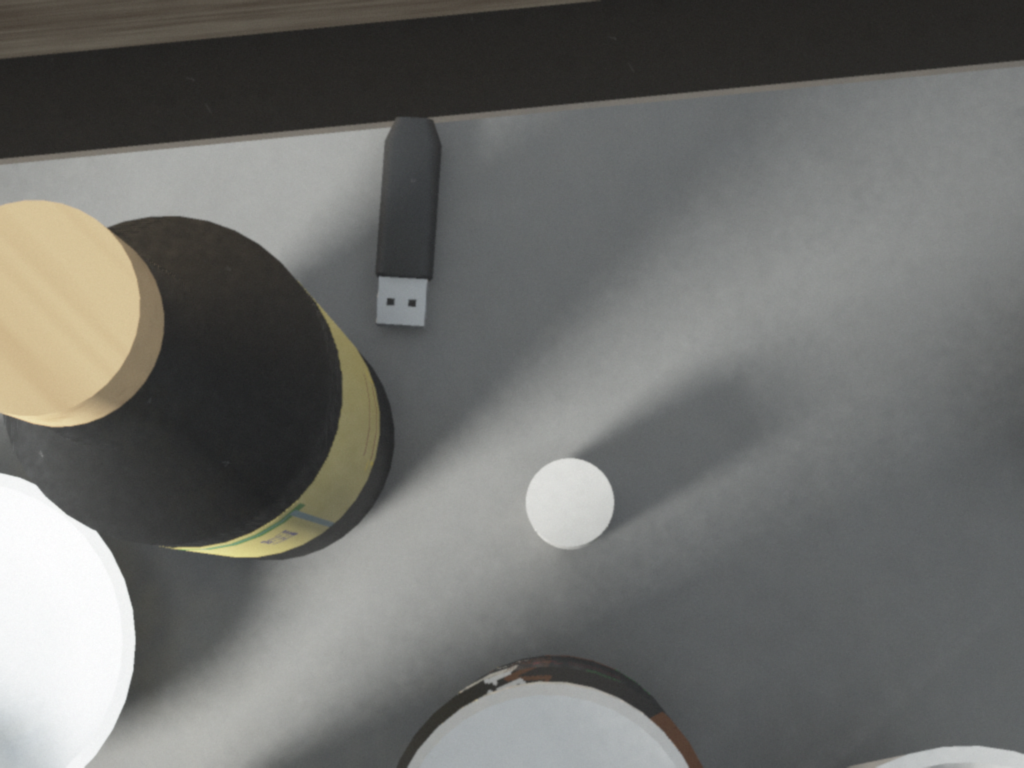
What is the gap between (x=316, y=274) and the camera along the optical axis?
525 millimetres

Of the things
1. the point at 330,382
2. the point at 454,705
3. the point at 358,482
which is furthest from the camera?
the point at 358,482

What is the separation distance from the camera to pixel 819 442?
0.517 metres

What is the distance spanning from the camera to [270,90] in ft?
3.992

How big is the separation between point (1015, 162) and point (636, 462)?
0.119 m

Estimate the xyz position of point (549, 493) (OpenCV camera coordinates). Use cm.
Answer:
(0.9, 2.5, 49.0)

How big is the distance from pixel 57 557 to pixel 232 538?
0.127 m

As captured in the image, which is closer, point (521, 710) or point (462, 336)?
point (521, 710)

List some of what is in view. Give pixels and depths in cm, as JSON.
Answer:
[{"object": "plug", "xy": [407, 222], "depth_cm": 51.7}]

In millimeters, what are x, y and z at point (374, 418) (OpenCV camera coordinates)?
(-30, 8, 469)

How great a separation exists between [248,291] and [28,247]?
0.246 ft

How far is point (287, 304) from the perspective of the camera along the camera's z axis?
1.230ft

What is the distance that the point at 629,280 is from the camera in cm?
52.2

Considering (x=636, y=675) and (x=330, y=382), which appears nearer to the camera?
(x=330, y=382)

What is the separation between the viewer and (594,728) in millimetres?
392

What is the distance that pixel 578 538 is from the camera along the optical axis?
0.489 meters

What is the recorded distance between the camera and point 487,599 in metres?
0.515

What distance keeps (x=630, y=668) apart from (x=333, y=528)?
3.24 inches
